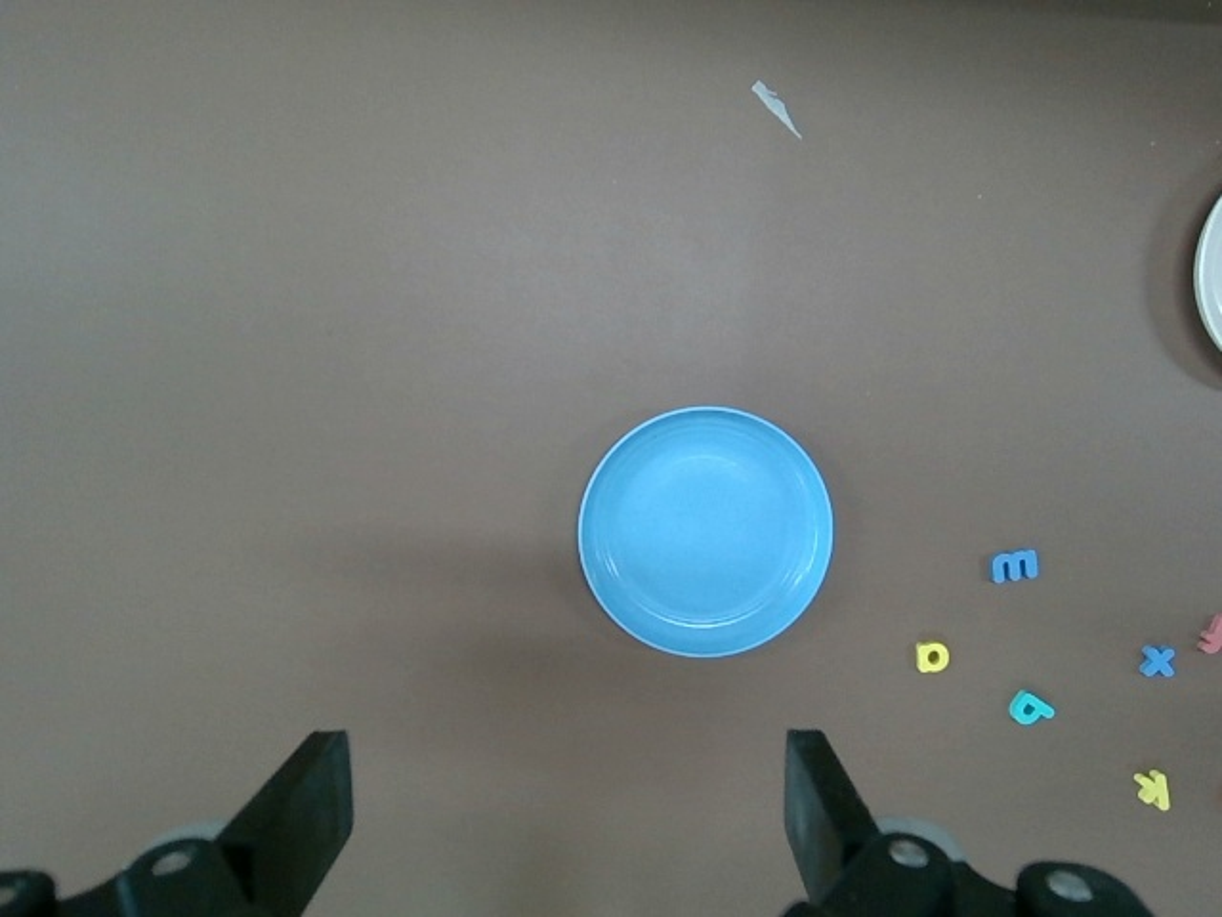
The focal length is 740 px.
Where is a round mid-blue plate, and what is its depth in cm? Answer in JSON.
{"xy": [707, 507], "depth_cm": 59.0}
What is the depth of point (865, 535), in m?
0.599
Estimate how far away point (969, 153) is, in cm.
56.9
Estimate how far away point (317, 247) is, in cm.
56.9
